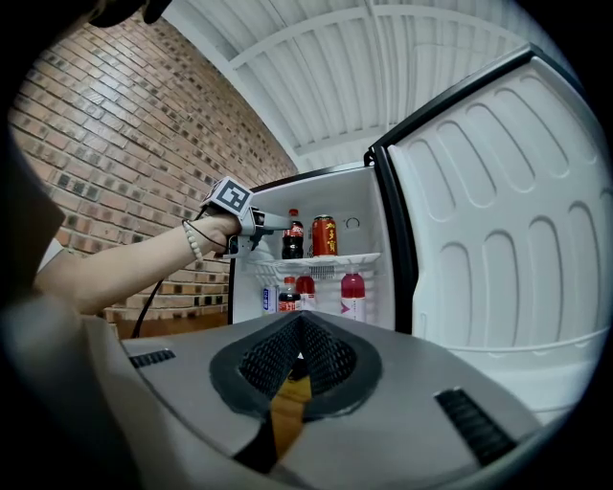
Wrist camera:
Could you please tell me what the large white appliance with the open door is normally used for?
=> It is normally used for keeping food and drinks cold.
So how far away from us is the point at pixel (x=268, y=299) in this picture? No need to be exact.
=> Estimated at 0.41 m.
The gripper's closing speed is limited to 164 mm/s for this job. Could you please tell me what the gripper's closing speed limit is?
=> The gripper's closing speed limit is 164 mm/s.
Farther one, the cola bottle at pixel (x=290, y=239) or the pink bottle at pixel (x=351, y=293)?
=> The cola bottle is further away.
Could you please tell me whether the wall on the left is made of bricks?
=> Yes, the wall on the left is made of bricks.
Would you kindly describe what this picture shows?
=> A wide-angle view shows a person's arm with a hand-held gripper reaching towards drinks on the shelves of an open fridge, beside a brick wall.
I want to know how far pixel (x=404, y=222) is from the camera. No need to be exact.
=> It's about 0.20 m away.
